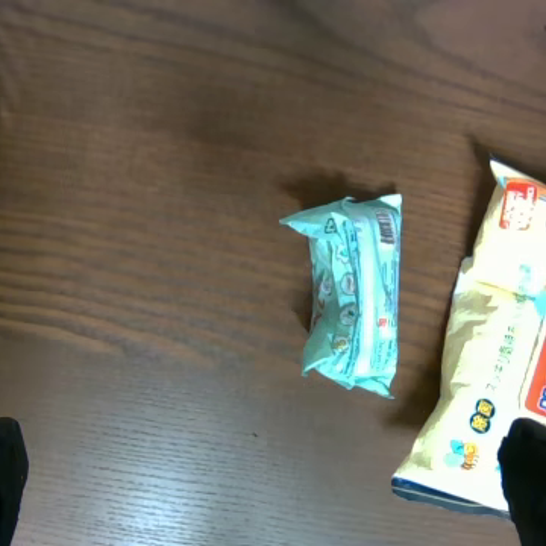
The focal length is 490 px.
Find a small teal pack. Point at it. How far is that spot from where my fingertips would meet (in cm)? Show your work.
Where the fingertips would meet: at (253, 448), depth ≈ 9.5 cm
Small teal pack: at (351, 228), depth ≈ 28.1 cm
Forward = object depth − fingertip depth = 28.1 − 9.5 = 18.6 cm
Right of the fingertips ≈ 5.3 cm
Down from the fingertips ≈ -6.0 cm
Distance = √(forward² + right² + down²) = √(18.6² + 5.3² + (-6.0)²) = 20.2 cm
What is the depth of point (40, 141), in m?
0.316
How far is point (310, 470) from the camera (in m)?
0.314
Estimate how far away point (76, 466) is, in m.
0.306
